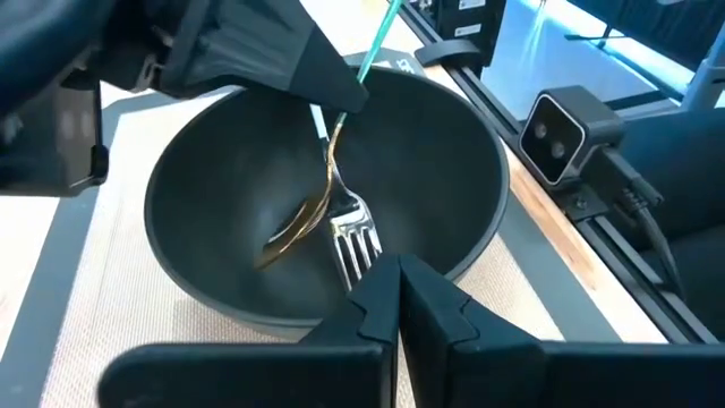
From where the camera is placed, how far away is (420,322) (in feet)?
0.251

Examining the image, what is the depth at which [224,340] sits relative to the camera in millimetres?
188

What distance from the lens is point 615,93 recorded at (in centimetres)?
167.7

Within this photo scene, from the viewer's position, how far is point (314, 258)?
0.205 metres

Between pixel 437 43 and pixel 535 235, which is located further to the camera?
pixel 437 43

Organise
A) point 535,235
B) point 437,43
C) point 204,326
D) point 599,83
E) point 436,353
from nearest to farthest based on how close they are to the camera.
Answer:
point 436,353
point 204,326
point 535,235
point 437,43
point 599,83

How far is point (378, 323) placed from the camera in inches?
2.54

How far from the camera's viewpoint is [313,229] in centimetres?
21.3

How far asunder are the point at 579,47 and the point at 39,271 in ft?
7.825

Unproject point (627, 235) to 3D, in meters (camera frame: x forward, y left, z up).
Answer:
(0.214, -0.154, -0.016)

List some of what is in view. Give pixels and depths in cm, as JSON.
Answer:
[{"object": "gold spoon", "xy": [297, 224], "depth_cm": 20.8}, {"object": "silver fork", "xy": [354, 245], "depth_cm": 19.6}]

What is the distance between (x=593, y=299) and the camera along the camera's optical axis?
19.0cm

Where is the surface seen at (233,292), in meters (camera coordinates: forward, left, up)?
(0.170, 0.061, -0.039)

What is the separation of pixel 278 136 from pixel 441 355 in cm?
17.7

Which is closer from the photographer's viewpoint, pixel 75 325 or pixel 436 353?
pixel 436 353

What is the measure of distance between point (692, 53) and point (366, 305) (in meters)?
2.257

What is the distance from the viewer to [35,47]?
72mm

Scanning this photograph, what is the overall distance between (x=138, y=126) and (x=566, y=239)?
0.340 m
